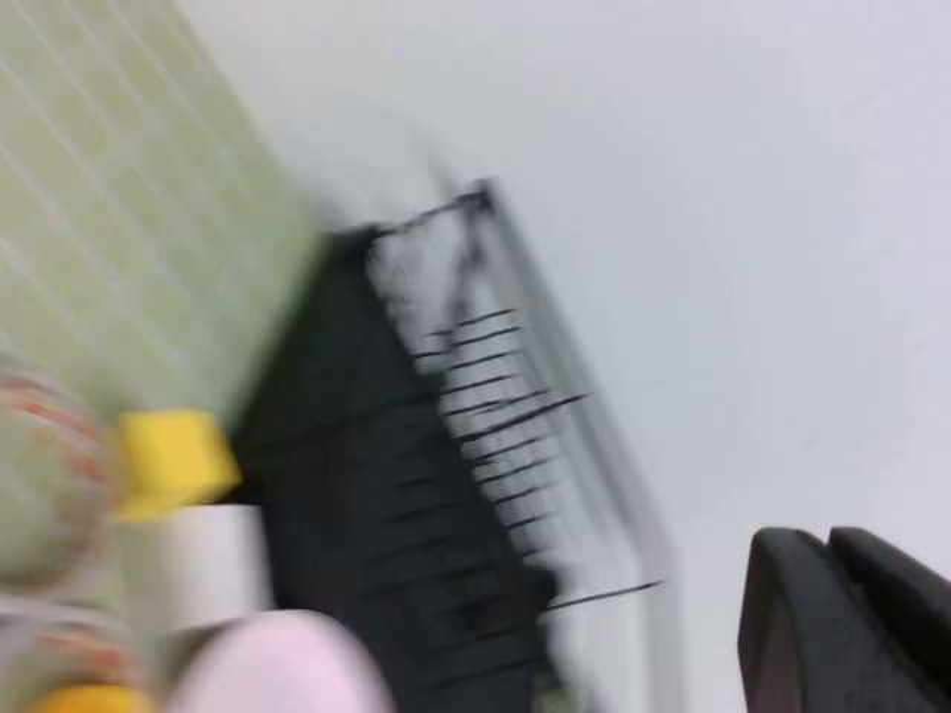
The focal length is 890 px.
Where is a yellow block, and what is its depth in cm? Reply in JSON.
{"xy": [180, 461], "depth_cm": 41.1}
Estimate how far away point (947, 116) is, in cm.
63.4
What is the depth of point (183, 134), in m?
0.577
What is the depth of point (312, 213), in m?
0.699
